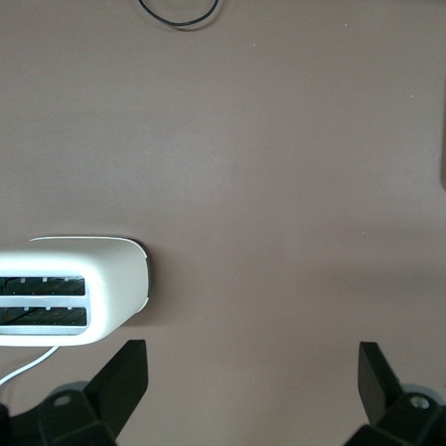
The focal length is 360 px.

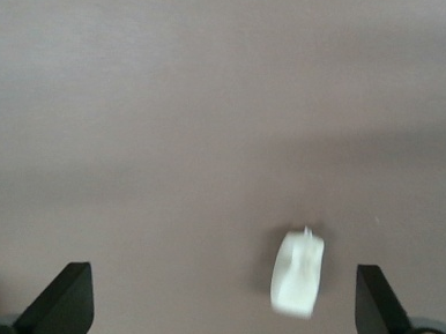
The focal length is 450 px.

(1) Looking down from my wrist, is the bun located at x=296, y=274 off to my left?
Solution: No.
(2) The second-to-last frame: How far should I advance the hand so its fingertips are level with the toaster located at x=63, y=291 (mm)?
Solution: 334
